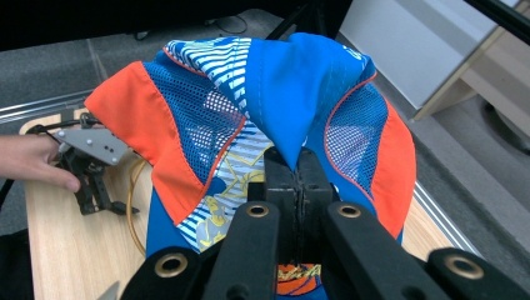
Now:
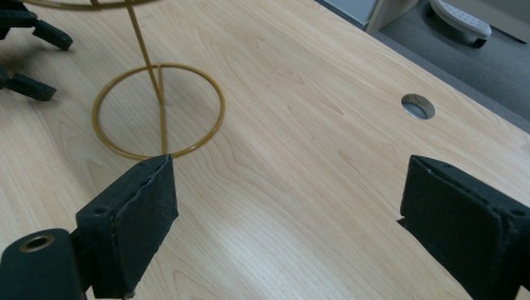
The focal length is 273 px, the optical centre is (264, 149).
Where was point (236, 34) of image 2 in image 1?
hidden
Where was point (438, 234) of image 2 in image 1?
on the gripper
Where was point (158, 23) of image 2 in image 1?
hidden
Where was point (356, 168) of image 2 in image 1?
out of view
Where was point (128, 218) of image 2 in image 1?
on the gripper
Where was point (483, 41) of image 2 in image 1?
out of view
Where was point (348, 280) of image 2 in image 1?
out of view
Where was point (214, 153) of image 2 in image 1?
out of view
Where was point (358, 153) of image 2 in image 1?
out of view
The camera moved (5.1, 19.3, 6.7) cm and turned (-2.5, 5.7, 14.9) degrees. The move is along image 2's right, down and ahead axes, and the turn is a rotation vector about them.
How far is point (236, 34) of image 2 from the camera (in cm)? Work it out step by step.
In image 1: hidden, so can't triangulate
Depth: about 43.9 cm
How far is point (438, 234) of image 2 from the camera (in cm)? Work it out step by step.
In image 1: it moves with the camera, so can't triangulate
Depth: about 7.7 cm
